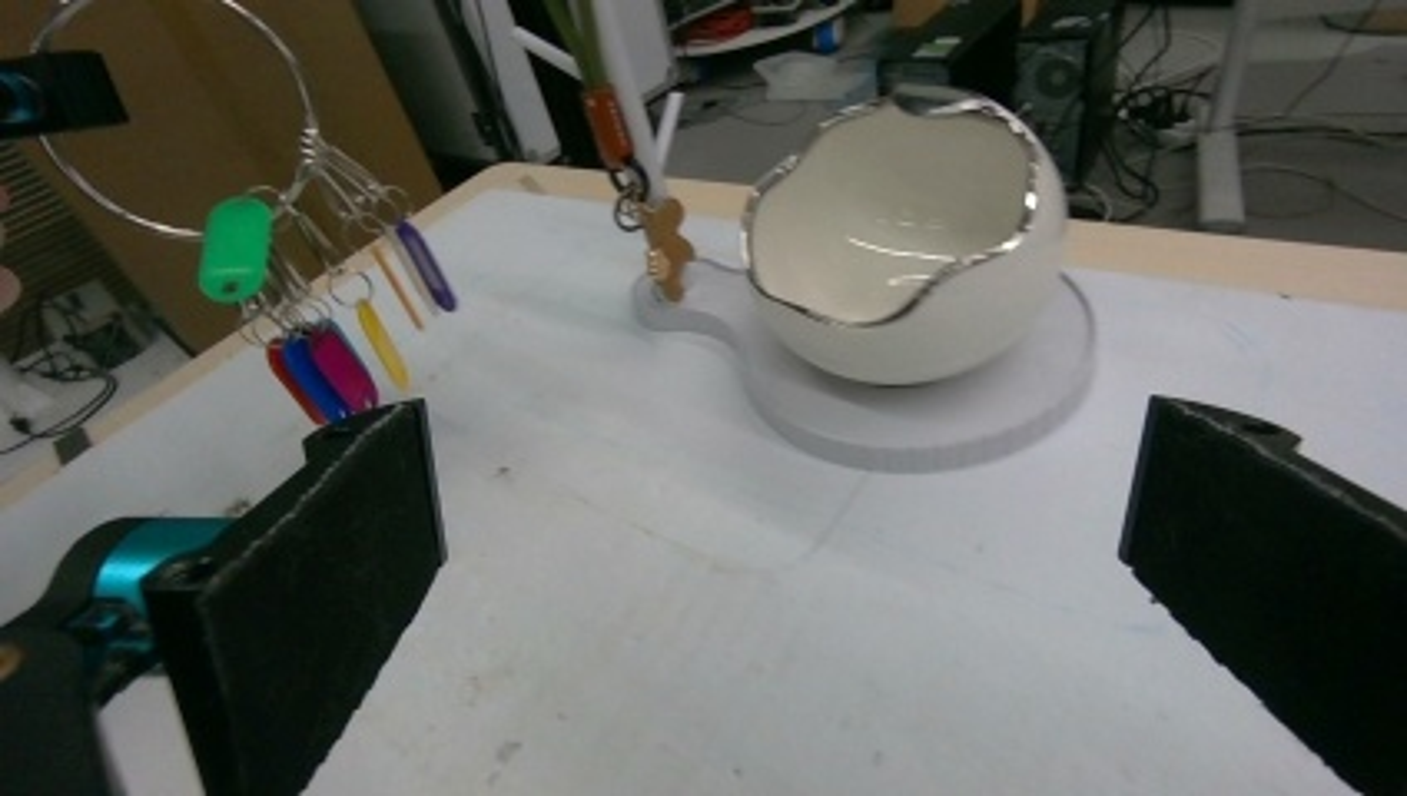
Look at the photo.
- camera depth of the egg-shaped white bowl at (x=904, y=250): 14.2 inches
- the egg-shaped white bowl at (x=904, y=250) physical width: 5.1 inches
